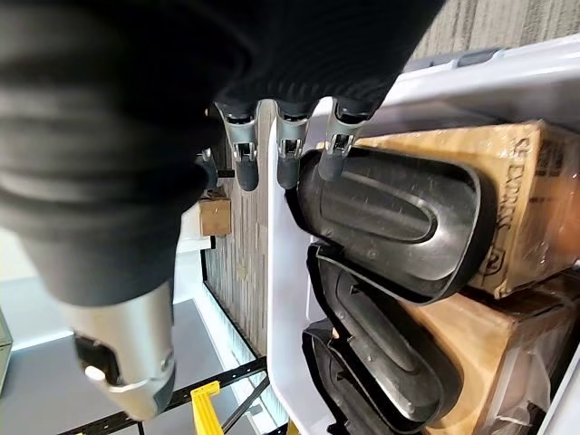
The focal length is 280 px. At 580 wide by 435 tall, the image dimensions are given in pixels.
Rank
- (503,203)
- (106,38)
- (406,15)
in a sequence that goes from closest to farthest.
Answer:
(106,38)
(406,15)
(503,203)

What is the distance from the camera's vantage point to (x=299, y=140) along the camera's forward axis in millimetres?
149

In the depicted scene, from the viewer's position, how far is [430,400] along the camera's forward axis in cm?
33.2

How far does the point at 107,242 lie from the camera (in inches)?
2.16

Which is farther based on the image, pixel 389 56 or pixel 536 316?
pixel 536 316

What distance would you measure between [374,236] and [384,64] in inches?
10.98

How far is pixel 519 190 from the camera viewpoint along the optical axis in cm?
23.0

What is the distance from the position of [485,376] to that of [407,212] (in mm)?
186

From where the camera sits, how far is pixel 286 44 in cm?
6.2

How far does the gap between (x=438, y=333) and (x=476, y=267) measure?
0.112m

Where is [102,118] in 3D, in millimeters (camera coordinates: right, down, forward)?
(-27, -18, 45)

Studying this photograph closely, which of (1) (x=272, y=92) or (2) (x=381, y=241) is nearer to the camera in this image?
(1) (x=272, y=92)

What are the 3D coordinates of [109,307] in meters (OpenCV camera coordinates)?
(-0.036, 0.017, 0.062)

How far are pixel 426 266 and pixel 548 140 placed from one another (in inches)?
5.42

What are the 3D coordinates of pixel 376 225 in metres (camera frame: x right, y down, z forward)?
(0.116, -0.007, 0.330)

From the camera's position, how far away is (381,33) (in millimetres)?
63

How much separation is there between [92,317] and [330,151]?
0.131 m

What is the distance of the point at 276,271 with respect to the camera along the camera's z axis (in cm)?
53.6

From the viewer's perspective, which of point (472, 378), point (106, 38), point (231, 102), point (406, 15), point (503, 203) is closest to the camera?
point (106, 38)

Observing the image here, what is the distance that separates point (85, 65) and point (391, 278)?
0.327m

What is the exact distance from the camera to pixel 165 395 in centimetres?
8.7

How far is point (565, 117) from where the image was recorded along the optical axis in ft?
0.766

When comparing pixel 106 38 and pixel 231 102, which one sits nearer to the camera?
pixel 106 38
